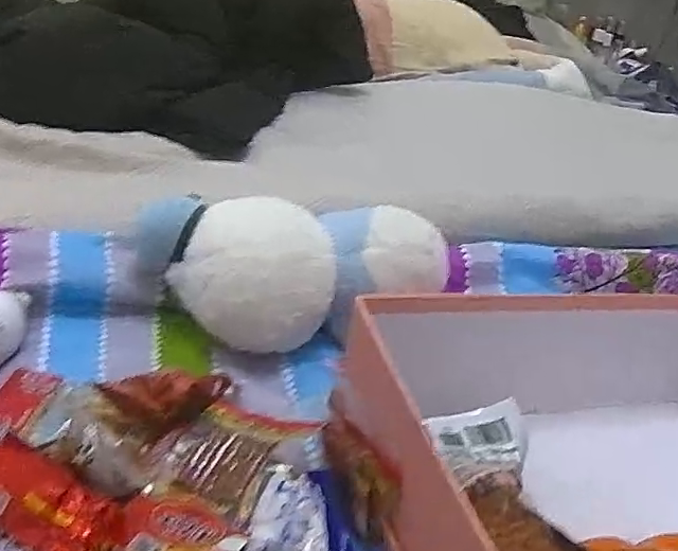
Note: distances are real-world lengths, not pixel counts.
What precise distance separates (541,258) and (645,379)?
192 millimetres

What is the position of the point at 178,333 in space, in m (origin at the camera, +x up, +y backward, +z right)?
(-0.046, -0.671, -0.138)

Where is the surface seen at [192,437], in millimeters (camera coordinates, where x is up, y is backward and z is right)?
(-108, -539, -104)

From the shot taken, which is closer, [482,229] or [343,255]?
[343,255]

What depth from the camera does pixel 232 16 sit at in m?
1.03

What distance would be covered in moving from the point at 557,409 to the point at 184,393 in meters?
0.31

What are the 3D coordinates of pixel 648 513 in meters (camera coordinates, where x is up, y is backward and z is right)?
(-0.180, -0.553, 0.235)

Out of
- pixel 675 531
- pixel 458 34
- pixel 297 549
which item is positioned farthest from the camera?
pixel 458 34

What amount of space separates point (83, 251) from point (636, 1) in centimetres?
212.6

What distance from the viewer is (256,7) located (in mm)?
1034

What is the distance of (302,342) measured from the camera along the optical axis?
66.5 centimetres

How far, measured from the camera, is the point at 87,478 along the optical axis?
48.3 cm

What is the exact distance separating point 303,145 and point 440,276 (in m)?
0.33

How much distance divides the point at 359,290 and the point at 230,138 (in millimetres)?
327

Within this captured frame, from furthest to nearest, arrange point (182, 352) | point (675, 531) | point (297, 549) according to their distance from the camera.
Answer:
1. point (182, 352)
2. point (675, 531)
3. point (297, 549)

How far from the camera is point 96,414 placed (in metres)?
0.56

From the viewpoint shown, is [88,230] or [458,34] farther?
[458,34]

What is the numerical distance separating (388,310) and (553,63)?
40.39 inches

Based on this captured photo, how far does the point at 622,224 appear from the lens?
0.92 m

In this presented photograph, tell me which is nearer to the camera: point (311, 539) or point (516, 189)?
point (311, 539)

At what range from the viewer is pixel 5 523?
45.8 centimetres

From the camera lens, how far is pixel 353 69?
109.9 cm

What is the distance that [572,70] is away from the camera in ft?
4.53
